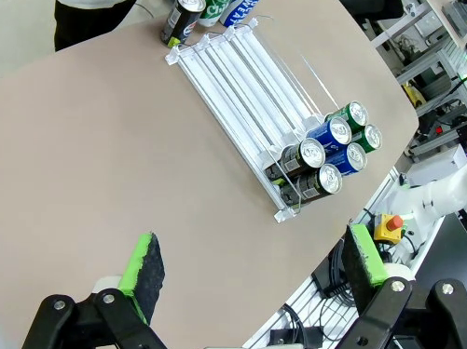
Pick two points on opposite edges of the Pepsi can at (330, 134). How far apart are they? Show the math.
Real span ~ 5.6 cm
Edge pixels: (323, 123), (340, 150)
Span in pixels = sqrt((340 - 323)**2 + (150 - 123)**2) = 32 px
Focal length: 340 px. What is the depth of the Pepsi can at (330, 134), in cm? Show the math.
Depth = focal length * real span / span in pixels = 340 * 5.6 / 32 = 59.5 cm
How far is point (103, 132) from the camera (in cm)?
52.1
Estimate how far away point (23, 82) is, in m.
0.483
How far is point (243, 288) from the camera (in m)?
0.537
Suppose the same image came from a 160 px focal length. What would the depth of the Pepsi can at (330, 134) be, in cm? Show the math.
Depth = focal length * real span / span in pixels = 160 * 5.6 / 32 = 28.0 cm
